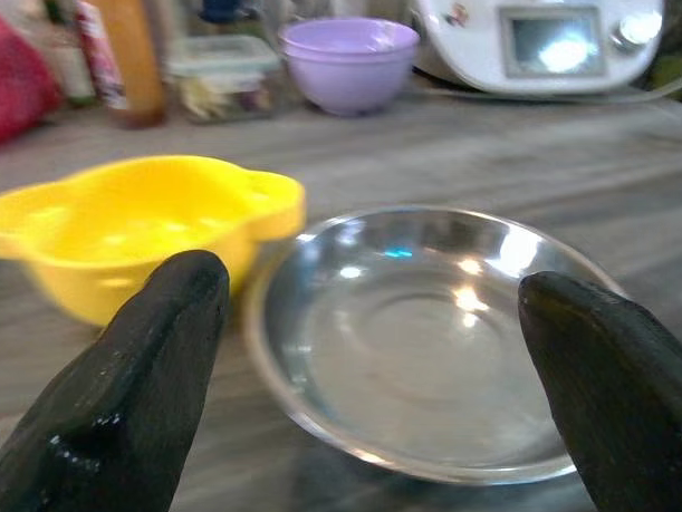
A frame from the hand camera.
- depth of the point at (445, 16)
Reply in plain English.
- Looks like 49.8 cm.
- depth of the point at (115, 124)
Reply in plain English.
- Looks like 46.2 cm.
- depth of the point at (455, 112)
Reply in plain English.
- Looks like 50.1 cm.
